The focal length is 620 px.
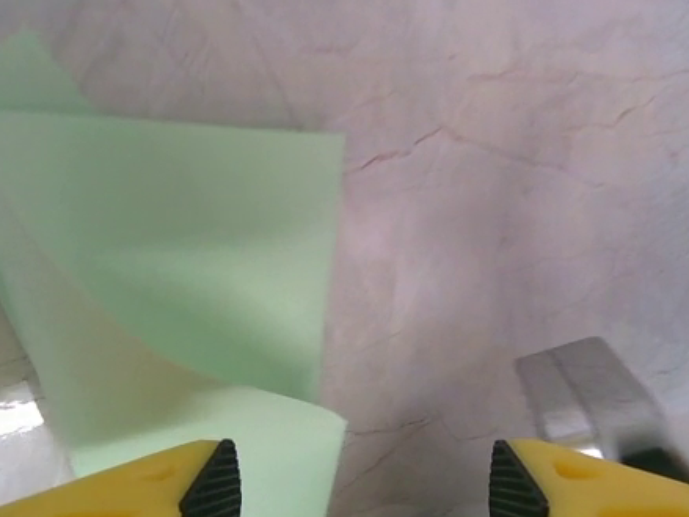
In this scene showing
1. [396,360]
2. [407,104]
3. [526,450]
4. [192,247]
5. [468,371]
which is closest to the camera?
[526,450]

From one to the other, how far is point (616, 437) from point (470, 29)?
10.2 cm

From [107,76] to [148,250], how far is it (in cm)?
3.1

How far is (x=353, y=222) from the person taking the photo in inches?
5.73

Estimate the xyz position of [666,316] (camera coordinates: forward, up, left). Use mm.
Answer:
(283, -27, -150)

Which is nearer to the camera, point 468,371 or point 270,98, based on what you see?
point 270,98

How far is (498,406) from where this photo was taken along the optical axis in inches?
8.17

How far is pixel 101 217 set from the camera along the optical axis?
10.8cm

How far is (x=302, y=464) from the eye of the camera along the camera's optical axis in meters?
0.154

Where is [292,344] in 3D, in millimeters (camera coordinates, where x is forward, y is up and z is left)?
(143, -20, 12)

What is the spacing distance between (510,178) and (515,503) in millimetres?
117

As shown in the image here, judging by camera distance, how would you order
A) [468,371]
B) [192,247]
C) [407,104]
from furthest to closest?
[468,371], [407,104], [192,247]

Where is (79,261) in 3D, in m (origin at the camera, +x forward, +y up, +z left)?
(0.107, -0.001, 0.046)

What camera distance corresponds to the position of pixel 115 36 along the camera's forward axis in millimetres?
102

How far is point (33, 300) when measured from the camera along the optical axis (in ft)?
0.342

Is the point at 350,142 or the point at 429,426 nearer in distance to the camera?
the point at 350,142

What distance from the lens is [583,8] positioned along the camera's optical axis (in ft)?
0.600

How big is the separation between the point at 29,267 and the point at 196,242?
0.030m

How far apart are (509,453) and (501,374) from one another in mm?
125

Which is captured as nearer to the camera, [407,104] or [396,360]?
[407,104]

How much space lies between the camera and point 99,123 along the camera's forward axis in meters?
0.104

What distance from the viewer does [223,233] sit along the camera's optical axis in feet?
0.406

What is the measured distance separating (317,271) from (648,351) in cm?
20.3
